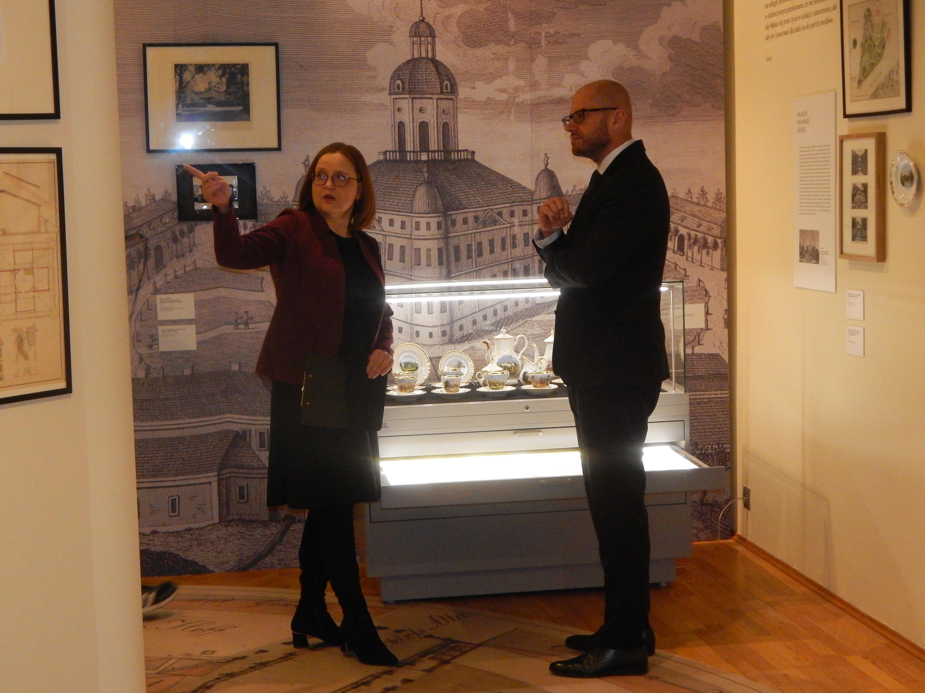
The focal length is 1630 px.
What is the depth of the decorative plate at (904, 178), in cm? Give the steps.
Edges: (904, 151), (904, 206)
Actual size: about 17.1 cm
Size in the image = 206 - 151 = 55 px
Distance = focal length * actual size / size in the image = 1630 * 17.1 / 55 = 506.8 cm
